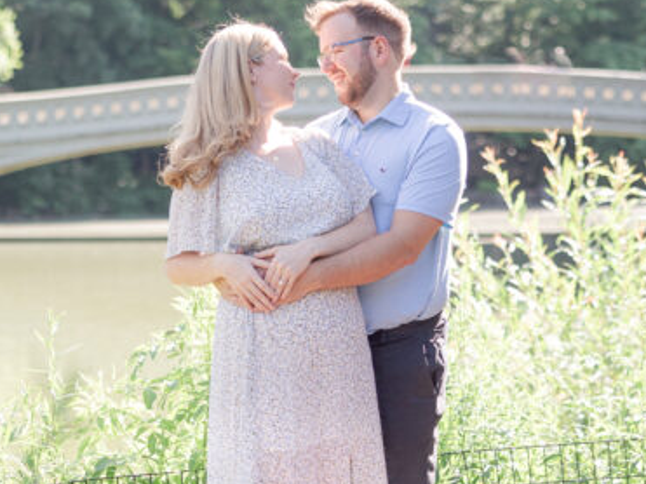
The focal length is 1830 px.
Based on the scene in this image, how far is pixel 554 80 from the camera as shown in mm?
26490

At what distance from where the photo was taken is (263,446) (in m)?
3.69

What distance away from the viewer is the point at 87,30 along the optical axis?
36.9 m

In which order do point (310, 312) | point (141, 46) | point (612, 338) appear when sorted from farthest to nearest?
1. point (141, 46)
2. point (612, 338)
3. point (310, 312)

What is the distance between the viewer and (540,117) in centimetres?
2628

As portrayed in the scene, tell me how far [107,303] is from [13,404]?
12.7 m

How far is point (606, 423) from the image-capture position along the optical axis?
4.65 metres

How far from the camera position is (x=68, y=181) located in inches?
1470

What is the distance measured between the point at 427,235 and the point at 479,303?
5.05ft

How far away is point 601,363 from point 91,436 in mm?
1489

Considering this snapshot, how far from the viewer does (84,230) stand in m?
31.0

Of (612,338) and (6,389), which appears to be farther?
(6,389)

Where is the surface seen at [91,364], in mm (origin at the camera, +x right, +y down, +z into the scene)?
(-1589, 842, 12563)

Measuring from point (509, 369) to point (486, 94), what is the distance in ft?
70.1

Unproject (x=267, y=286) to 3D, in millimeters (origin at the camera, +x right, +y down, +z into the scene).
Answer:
(-111, 89, 3659)

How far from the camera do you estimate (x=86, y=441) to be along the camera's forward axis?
446 centimetres

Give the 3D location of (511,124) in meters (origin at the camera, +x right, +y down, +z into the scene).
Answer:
(2.67, -1.67, 26.04)

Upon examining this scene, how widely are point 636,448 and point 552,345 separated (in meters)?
0.52

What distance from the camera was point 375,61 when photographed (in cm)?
388

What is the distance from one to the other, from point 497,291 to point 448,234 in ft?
5.11

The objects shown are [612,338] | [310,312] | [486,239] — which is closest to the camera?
[310,312]

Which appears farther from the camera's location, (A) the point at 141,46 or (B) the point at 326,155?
(A) the point at 141,46

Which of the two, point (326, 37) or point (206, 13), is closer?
point (326, 37)
